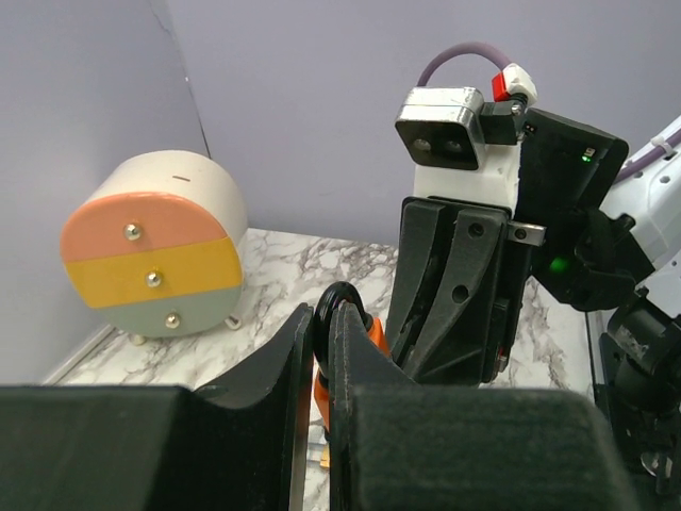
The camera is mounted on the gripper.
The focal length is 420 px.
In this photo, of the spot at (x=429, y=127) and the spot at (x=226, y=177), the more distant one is the spot at (x=226, y=177).
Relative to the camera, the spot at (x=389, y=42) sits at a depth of 657 millimeters.
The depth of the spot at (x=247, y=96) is 797 millimeters.
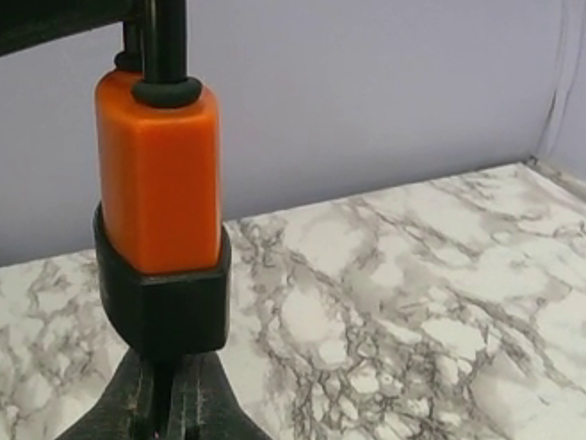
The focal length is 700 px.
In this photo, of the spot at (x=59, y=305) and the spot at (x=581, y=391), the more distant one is the spot at (x=59, y=305).
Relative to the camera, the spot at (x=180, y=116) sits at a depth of 108 millimeters.
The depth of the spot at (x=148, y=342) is 120 millimeters.
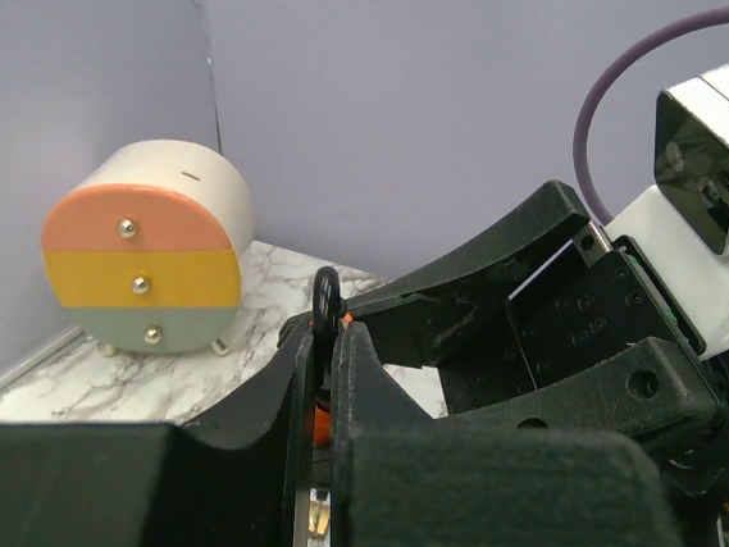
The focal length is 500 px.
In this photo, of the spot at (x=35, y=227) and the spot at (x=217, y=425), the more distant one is the spot at (x=35, y=227).
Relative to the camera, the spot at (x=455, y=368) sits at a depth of 224 millimeters.
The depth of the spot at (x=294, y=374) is 101 millimeters.
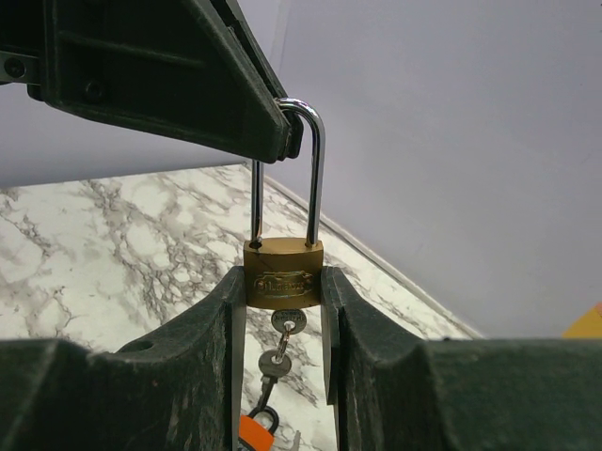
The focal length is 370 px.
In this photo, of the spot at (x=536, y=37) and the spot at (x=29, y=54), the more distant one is the spot at (x=536, y=37).
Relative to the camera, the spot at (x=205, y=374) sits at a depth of 79 millimeters.
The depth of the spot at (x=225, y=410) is 99 millimeters.
